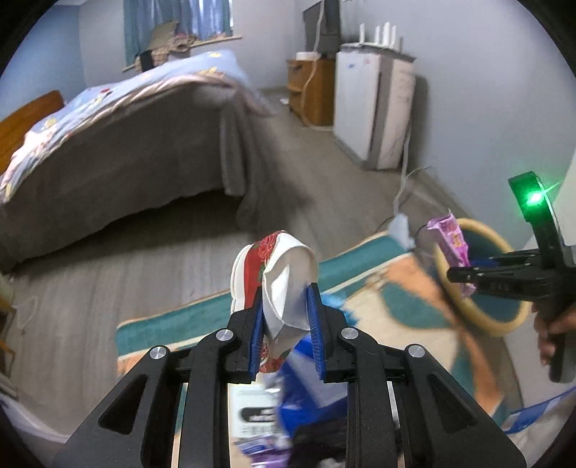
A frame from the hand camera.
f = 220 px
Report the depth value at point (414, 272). 32.6 centimeters
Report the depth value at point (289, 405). 15.7 centimeters
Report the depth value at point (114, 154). 49.2 centimeters
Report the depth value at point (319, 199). 84.8 centimeters
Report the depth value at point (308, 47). 132.3 centimeters
